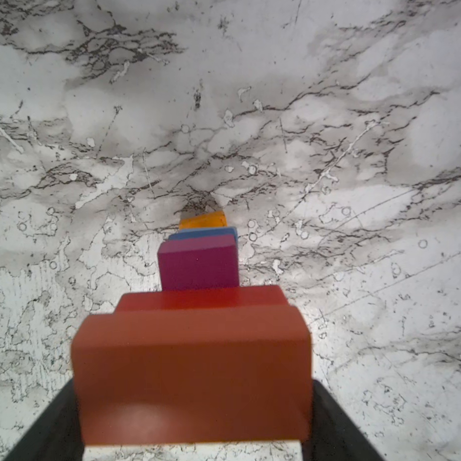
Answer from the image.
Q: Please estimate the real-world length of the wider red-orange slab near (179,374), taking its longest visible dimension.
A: About 59 mm.
